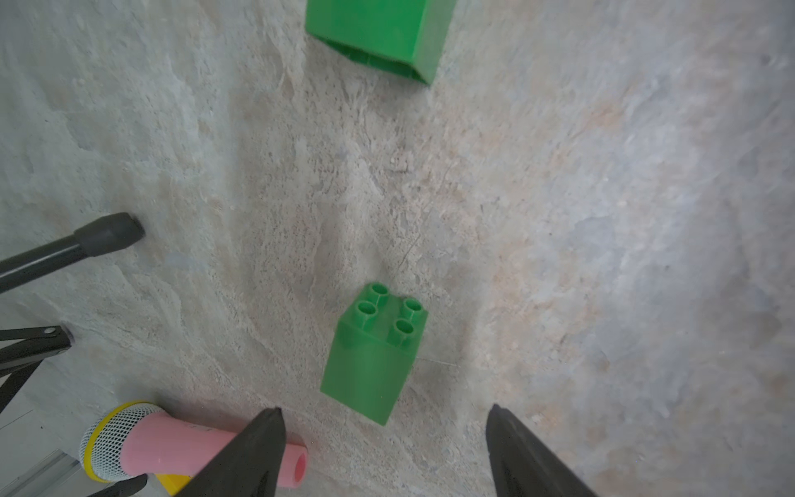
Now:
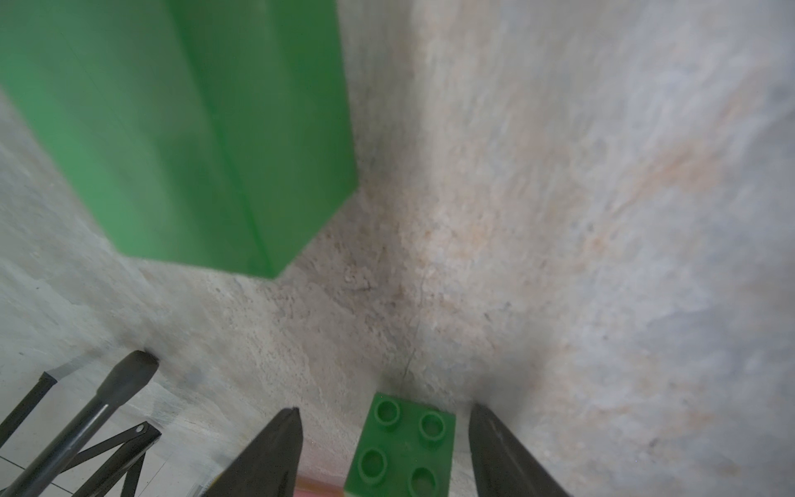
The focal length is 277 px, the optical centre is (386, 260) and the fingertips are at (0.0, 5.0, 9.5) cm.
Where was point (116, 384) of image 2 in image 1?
[103, 228]
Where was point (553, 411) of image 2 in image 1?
[503, 307]
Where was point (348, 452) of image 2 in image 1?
[306, 366]
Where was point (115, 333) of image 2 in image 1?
[109, 191]
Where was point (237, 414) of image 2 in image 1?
[199, 315]
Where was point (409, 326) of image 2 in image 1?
[422, 212]
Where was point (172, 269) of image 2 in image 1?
[235, 125]
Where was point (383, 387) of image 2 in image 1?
[377, 277]
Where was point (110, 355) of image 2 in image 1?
[77, 222]
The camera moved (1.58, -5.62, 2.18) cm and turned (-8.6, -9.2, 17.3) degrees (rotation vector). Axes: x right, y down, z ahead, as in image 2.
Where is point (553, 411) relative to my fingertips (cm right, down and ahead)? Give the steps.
Same point in image 1: (503, 307)
Lens distortion: small
With the camera's turn undone = (503, 307) rotated by (8.6, 9.2, -17.3) degrees = (562, 221)
Disparity in y = 221 − 411 = -190 px
Pixels from centre = 221 − 260 = -39 px
Depth = (focal length × move down − pixels from centre × move ahead) ÷ disparity = (277 × (-5.62) − (-39) × 2.18) ÷ (-190) = (-1556.74 − (-85.02)) ÷ (-190) = -1471.72 ÷ (-190) = 7.7 cm
Right of the camera ≈ 4.6 cm
Down from the camera ≈ 4.0 cm
Offset = (right, down, depth) − fingertips = (4.6, 4.0, 7.7) − (0.0, 5.0, 9.5) = (4.6, -1.0, -1.8) cm
Would the fingertips close on that exact spot? maybe
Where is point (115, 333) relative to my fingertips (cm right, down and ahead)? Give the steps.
Same point in image 1: (109, 191)
Lens distortion: small, but non-square pixels can throw off triangulation
Depth ≈ 16.0 cm
Right of the camera ≈ -15.7 cm
Down from the camera ≈ 3.9 cm
Offset = (right, down, depth) − fingertips = (-15.7, 3.9, 16.0) − (0.0, 5.0, 9.5) = (-15.7, -1.1, 6.5) cm
Would the fingertips close on that exact spot? no
